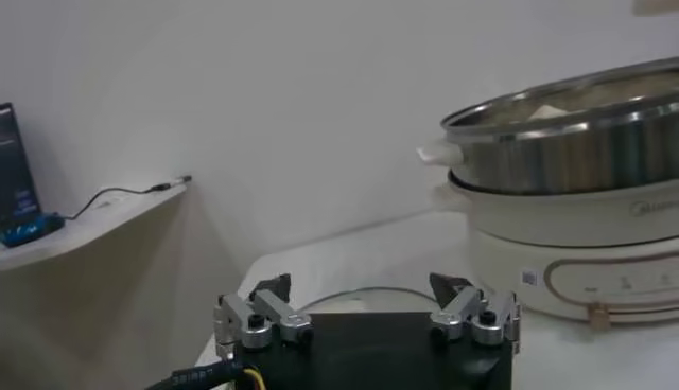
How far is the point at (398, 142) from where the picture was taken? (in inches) That's 28.8 in.
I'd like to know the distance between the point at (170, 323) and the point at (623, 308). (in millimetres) Close to 895 mm.
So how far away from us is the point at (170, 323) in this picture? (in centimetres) 85.5 cm or so.
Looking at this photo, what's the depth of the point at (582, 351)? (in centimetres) That's 32.4 cm.
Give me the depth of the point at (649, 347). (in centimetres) 31.1 cm from the camera.
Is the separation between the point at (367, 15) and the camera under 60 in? Yes
